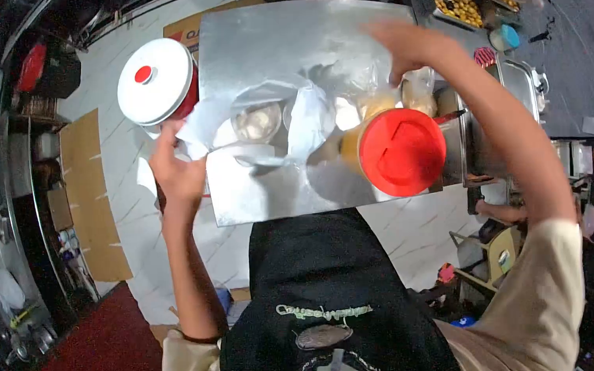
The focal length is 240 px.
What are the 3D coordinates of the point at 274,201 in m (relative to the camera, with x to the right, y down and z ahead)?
(-0.062, 0.043, 0.649)

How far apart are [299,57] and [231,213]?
463mm

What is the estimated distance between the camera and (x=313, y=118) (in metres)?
0.47

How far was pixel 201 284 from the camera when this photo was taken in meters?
0.31

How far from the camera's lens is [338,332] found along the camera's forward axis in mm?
212

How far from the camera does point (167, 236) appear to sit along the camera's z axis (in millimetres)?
296

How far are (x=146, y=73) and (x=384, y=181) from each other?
659 mm

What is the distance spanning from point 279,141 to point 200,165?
33.5 cm

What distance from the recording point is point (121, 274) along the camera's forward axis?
1430 mm

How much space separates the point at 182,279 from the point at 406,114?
437mm

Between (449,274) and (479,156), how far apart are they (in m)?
1.61

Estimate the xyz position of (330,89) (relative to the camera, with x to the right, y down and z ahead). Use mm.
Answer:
(81, -249, 593)

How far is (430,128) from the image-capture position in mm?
370

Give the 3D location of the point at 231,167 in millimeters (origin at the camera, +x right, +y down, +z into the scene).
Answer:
(-180, -48, 641)

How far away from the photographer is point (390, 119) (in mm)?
373

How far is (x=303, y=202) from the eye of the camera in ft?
2.15

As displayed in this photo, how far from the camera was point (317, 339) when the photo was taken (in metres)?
0.20
